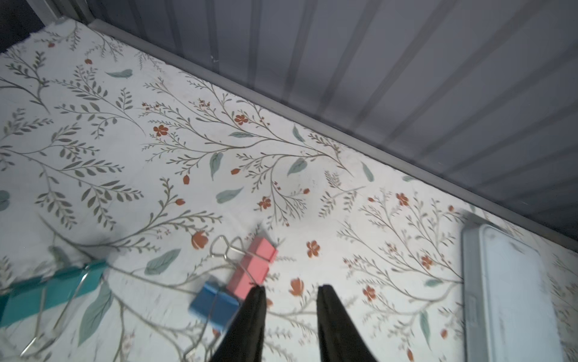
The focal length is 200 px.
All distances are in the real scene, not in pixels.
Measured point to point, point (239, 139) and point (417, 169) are 277 millimetres apart.
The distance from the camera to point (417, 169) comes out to 322 millimetres.
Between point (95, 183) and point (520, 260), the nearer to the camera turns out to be point (95, 183).
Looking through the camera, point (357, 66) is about 241 millimetres away.
